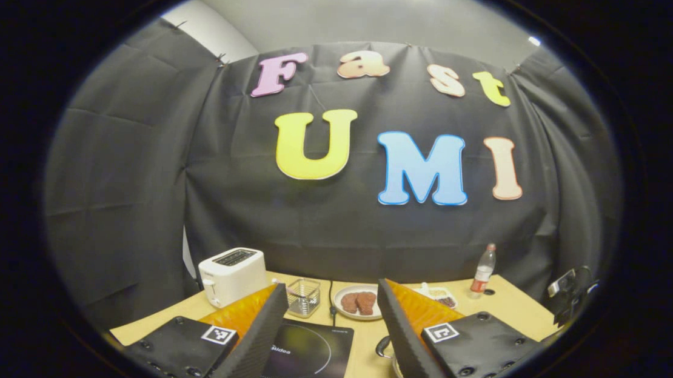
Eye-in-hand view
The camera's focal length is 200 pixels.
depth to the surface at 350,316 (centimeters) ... 46
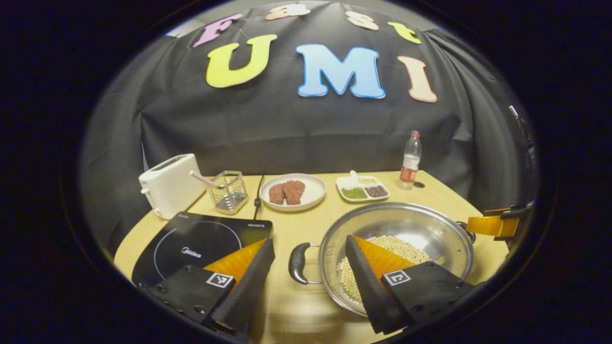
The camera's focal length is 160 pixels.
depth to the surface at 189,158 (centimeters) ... 44
